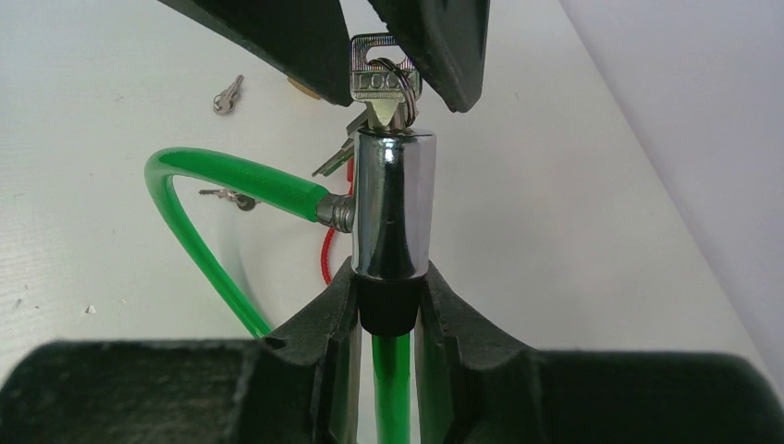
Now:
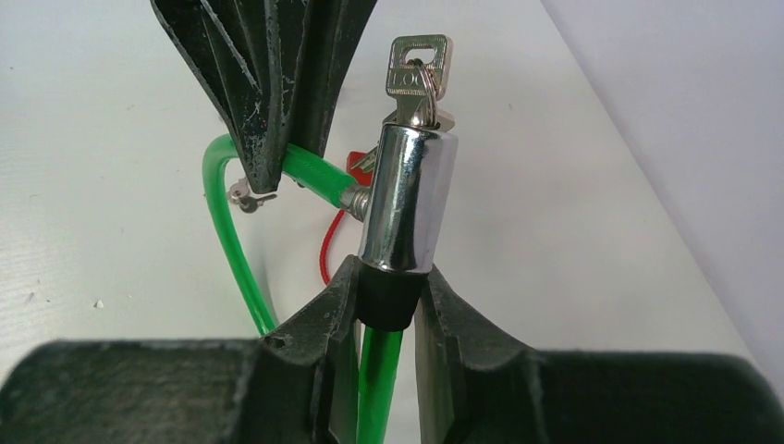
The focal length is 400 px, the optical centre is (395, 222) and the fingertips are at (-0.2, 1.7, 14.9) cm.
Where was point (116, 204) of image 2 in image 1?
[105, 203]
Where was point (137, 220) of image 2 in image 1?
[128, 220]
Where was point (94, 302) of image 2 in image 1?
[86, 307]
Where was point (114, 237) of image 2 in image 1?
[104, 238]
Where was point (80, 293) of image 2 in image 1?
[71, 298]
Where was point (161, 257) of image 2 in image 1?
[154, 259]
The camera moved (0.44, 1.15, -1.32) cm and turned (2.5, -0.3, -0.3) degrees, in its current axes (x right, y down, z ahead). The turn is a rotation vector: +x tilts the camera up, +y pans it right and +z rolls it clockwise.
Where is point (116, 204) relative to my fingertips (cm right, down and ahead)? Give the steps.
Same point in image 1: (105, 203)
Lens distortion: small
With the camera's turn undone = (105, 203) rotated by (-2.5, 0.3, 0.3) degrees = (109, 219)
Disparity in y = 219 - 204 = 15 px
Pixels from centre = 219 - 222 = -3 px
Depth = (focal length · move down - pixels from centre · move ahead) / disparity = (400 · 1.15 - (-3) · (-1.32)) / 15 = (460 - 3.96) / 15 = 456.04 / 15 = 30.4 cm
Right of the camera ≈ -21.5 cm
Down from the camera ≈ -1.3 cm
From the fingertips = (right, down, depth) - fingertips = (-21.5, -1.3, 30.4) - (-0.2, 1.7, 14.9) = (-21.3, -3.0, 15.5) cm
Between the fingers? no
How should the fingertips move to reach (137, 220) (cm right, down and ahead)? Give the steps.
Same point in image 1: (128, 220)
Lens distortion: small
With the camera's turn undone = (128, 220) rotated by (-2.5, 0.3, 0.3) degrees = (131, 236)
Disparity in y = 236 - 220 = 16 px
Pixels from centre = 236 - 222 = 14 px
Depth = (focal length · move down - pixels from centre · move ahead) / disparity = (400 · 1.15 - 14 · (-1.32)) / 16 = (460 - (-18.48)) / 16 = 478.48 / 16 = 29.9 cm
Right of the camera ≈ -19.5 cm
Down from the camera ≈ -0.1 cm
From the fingertips = (right, down, depth) - fingertips = (-19.5, -0.1, 29.9) - (-0.2, 1.7, 14.9) = (-19.3, -1.8, 15.0) cm
Between the fingers? no
